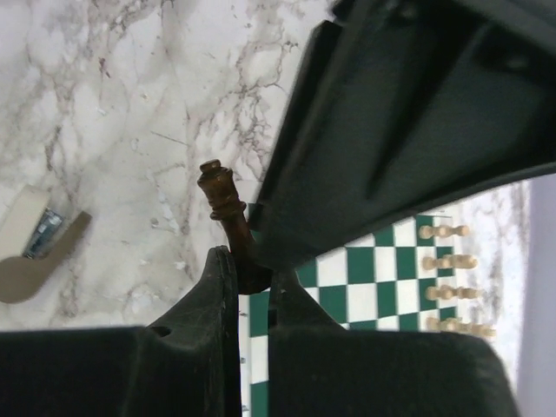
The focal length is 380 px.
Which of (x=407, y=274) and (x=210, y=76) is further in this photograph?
(x=407, y=274)

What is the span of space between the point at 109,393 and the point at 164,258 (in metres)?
0.258

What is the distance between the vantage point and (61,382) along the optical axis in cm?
3.1

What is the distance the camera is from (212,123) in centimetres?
31.1

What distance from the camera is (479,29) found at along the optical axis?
82 millimetres

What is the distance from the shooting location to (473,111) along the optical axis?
9.7 cm

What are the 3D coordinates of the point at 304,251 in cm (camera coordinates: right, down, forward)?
(0.8, 1.2, 11.0)

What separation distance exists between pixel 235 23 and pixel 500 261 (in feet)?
1.583

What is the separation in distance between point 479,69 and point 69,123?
0.816ft

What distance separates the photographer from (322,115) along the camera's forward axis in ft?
0.312

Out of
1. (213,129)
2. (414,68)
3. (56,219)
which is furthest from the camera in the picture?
(213,129)

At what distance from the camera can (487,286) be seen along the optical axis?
51.9cm

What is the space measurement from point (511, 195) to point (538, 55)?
58.1 cm

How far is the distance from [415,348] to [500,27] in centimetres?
7.8

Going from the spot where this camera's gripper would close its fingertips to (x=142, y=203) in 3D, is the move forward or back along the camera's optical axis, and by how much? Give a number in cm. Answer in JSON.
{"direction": "forward", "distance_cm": 12.4}

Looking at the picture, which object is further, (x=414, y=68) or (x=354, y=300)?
(x=354, y=300)

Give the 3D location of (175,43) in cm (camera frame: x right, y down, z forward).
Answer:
(-8.2, -13.2, 30.0)

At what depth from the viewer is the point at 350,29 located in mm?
89

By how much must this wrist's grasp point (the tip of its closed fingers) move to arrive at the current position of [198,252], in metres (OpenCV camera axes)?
(-0.054, 0.014, 0.144)

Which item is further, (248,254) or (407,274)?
(407,274)

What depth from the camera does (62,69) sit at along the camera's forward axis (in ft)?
0.828

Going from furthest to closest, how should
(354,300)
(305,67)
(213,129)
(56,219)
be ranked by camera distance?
(354,300) > (213,129) > (56,219) > (305,67)

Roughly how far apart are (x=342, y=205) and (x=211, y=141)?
22.3 centimetres

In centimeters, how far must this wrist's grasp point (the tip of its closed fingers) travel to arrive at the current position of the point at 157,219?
15.3

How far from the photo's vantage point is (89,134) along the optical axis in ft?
0.847

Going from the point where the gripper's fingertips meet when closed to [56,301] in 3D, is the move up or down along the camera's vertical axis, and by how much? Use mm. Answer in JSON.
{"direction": "down", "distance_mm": 40}

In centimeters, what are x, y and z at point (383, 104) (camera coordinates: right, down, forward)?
(2.7, -2.6, 9.5)
